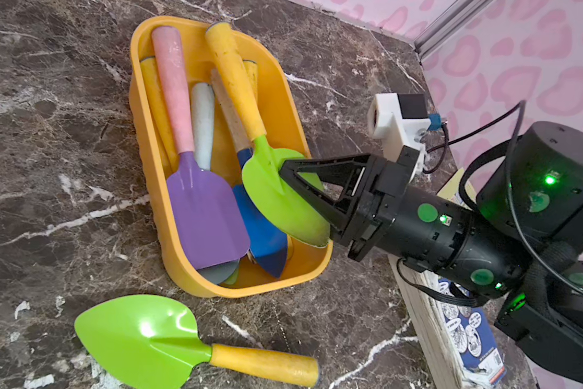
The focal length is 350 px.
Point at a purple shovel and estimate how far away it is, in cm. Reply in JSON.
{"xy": [205, 210], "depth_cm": 32.0}
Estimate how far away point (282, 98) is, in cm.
36.6
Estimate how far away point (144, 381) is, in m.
0.28
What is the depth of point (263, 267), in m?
0.35
